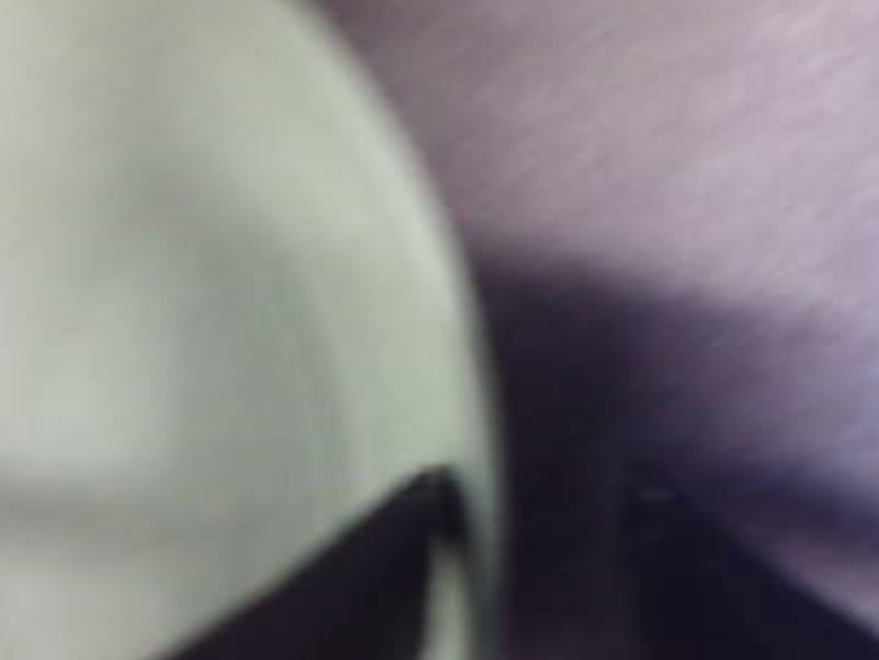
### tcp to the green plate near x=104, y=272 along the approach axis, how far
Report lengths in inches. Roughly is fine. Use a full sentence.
In the pointing direction, the distance still to close between the jaws and the green plate near x=104, y=272 is 1 inch.

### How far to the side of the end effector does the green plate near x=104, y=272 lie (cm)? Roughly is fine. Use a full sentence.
To be in line with the green plate near x=104, y=272, the fingertips should slide 6 centimeters left.

